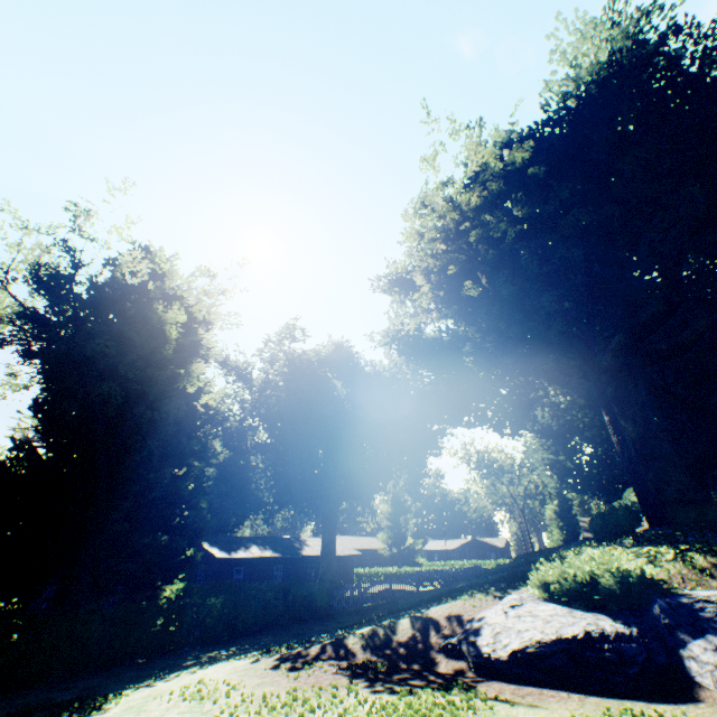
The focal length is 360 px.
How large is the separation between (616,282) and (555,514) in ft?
173

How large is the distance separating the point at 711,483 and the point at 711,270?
26237mm

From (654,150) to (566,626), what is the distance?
20.5m

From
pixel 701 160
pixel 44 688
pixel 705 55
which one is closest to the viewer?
pixel 44 688

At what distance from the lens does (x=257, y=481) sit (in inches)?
1407

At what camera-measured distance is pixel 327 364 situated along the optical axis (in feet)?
128

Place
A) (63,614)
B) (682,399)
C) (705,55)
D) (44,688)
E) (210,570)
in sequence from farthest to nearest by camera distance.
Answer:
1. (210,570)
2. (682,399)
3. (705,55)
4. (63,614)
5. (44,688)

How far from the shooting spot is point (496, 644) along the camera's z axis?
818 cm

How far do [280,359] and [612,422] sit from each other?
32271 mm

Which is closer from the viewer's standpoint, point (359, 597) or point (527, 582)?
point (527, 582)

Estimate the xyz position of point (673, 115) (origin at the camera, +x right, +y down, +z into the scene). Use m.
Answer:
(15.67, -12.05, 17.81)

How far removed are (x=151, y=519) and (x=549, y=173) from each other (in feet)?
93.3

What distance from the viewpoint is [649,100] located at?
17828mm

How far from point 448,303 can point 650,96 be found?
18.1 m

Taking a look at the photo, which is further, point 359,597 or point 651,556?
point 359,597

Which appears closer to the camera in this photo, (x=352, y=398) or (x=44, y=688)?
(x=44, y=688)

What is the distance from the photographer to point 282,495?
34656mm

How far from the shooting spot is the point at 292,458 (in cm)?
3962

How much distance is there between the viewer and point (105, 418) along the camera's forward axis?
66.4 feet

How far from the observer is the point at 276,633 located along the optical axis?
18016 millimetres

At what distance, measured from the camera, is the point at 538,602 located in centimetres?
922

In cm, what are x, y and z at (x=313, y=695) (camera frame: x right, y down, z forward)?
(-88, 657, 699)

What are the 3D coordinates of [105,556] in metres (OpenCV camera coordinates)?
(-12.57, 9.84, 17.84)
